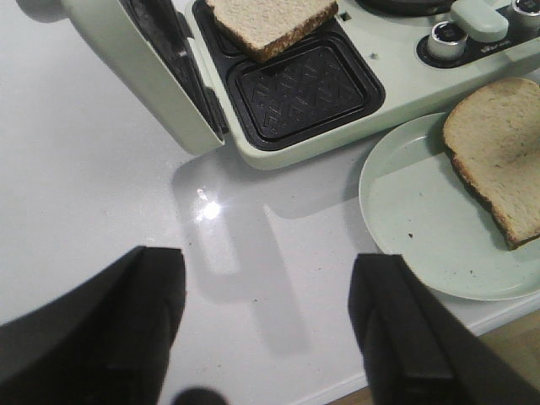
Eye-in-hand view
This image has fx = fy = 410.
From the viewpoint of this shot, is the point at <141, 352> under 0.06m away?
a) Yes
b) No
b
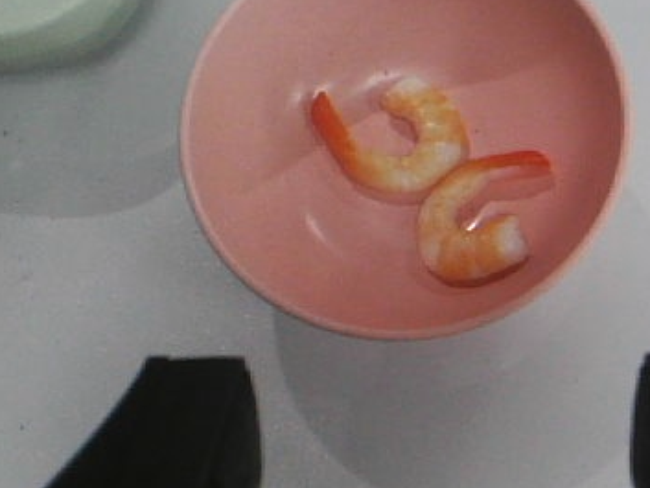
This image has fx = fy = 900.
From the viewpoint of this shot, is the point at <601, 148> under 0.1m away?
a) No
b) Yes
a
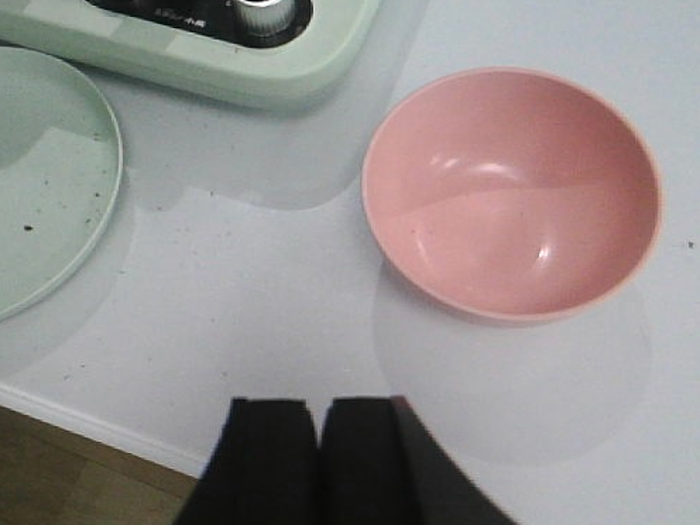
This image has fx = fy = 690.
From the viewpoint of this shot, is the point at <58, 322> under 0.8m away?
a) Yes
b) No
a
